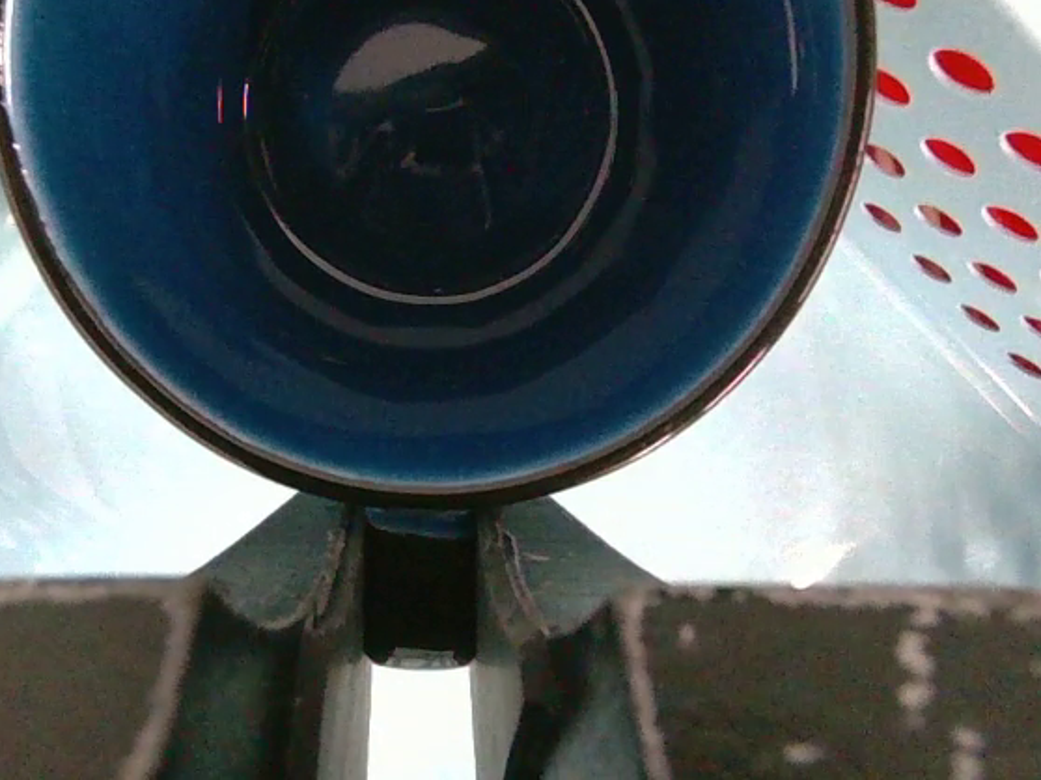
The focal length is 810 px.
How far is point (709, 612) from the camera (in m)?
0.034
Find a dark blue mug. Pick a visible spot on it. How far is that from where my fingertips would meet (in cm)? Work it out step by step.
Where the fingertips would meet: pixel (430, 436), depth ≈ 14.9 cm
Dark blue mug: pixel (430, 131), depth ≈ 14.6 cm
Ahead = object depth − fingertip depth = 14.6 − 14.9 = -0.3 cm
Right of the fingertips ≈ 0.0 cm
Down from the fingertips ≈ -5.6 cm
Total distance = √(ahead² + right² + down²) = √((-0.3)² + 0.0² + (-5.6)²) = 5.6 cm
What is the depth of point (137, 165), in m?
0.107
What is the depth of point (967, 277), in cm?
14.7
